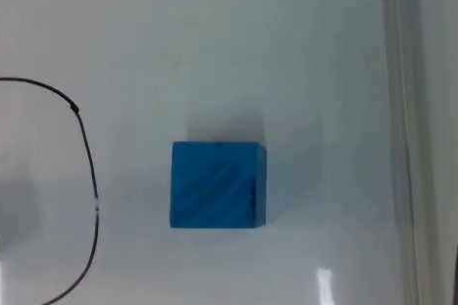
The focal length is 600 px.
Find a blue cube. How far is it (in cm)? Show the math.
Position in the image: (218, 177)
Opposite edges: (217, 227), (218, 142)
Apparent span = sqrt((218 - 217)^2 + (227 - 142)^2) = 85 px
Actual span: about 4.8 cm
Depth = focal length * actual span / apparent span = 600 * 4.8 / 85 = 33.9 cm
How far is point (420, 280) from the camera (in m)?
0.37
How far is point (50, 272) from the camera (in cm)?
39.0
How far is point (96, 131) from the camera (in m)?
0.40
